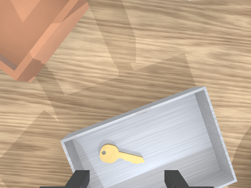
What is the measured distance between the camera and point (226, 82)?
166mm

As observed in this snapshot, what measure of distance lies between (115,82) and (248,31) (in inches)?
5.98

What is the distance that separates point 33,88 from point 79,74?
47 millimetres

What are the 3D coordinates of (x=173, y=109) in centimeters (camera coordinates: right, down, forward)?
(5.0, 1.6, 16.0)

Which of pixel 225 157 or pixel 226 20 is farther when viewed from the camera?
pixel 226 20

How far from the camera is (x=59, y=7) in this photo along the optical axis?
15.3cm

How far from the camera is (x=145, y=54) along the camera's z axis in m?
0.161

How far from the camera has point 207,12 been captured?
165 mm

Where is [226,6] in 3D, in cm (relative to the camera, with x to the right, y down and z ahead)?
(10.6, -9.2, 16.6)

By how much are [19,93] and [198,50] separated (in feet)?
0.611

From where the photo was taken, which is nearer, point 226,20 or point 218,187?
point 218,187

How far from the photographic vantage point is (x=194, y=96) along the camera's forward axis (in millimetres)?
161

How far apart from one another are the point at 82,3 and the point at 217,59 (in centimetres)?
14.5

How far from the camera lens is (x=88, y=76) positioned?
0.158 m

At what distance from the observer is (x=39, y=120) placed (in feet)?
0.511

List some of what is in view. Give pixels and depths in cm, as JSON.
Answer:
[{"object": "tray", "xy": [161, 147], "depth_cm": 16.0}, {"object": "key", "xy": [116, 154], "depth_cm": 15.4}]

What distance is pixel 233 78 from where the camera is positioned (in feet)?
0.547
